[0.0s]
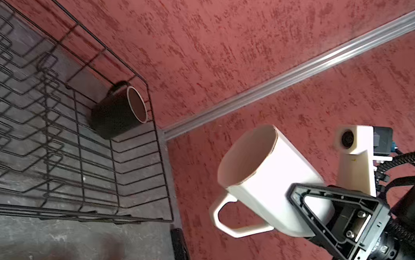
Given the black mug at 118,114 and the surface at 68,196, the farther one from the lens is the black mug at 118,114.
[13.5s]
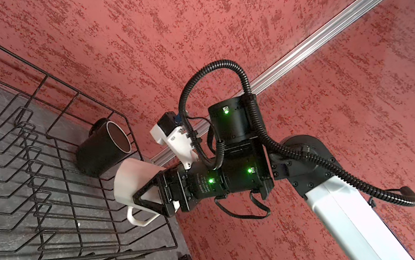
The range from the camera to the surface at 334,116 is 34.9 inches.
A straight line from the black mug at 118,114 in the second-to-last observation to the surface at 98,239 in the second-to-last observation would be 9.4 inches long.
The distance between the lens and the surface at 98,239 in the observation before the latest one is 18.3 inches.
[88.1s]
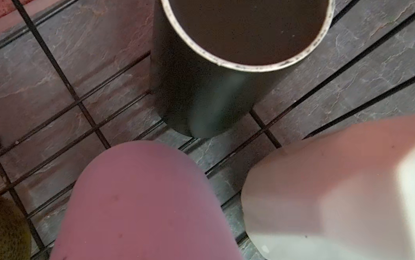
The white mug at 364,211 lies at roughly 4.4 inches from the camera.
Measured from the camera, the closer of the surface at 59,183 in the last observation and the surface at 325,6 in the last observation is the surface at 325,6 in the last observation.
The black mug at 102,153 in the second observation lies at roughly 20.7 inches from the camera.
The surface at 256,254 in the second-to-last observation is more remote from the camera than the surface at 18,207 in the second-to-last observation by 19.2 inches.
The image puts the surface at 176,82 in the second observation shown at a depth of 30.8 inches.
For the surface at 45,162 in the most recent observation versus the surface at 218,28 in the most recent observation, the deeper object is the surface at 45,162 in the most recent observation.
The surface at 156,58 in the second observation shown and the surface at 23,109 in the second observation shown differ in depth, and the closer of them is the surface at 23,109 in the second observation shown.
